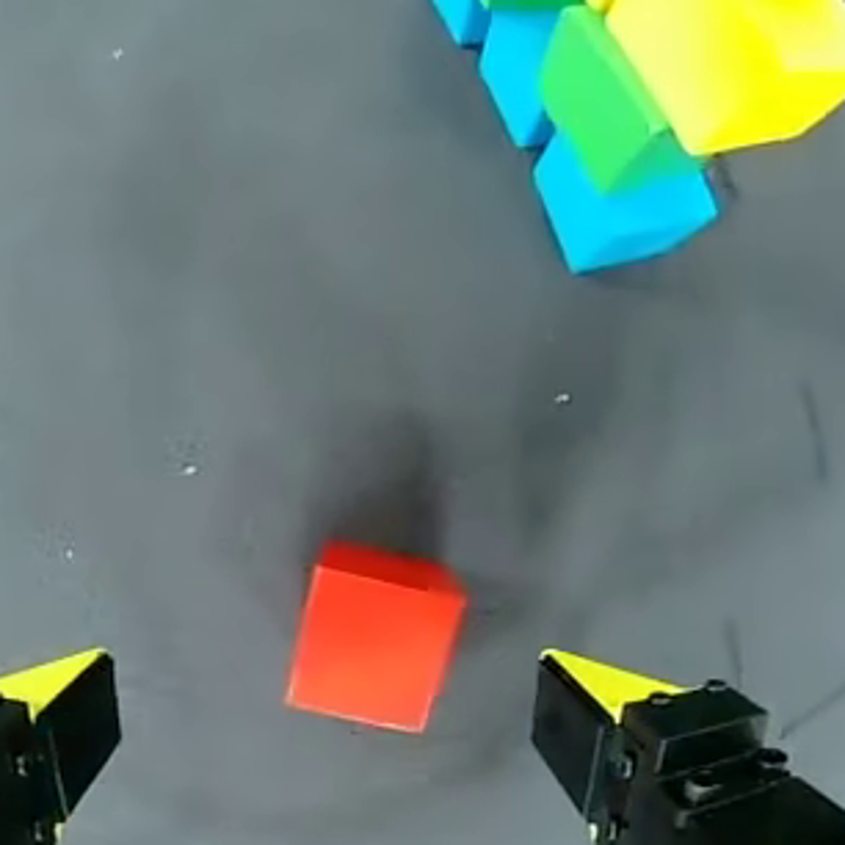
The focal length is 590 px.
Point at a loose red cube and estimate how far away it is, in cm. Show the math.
Pixel: (376, 636)
Edge pixels: (299, 621), (450, 655)
Size in pixels = √((450 - 299)² + (655 - 621)²) = 155 px
Physical size ≈ 3.0 cm
Depth = focal length · physical size / size in pixels = 590 · 3.0 / 155 = 11.4 cm
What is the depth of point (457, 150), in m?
0.13
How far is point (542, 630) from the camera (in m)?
0.14
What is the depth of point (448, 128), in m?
0.13
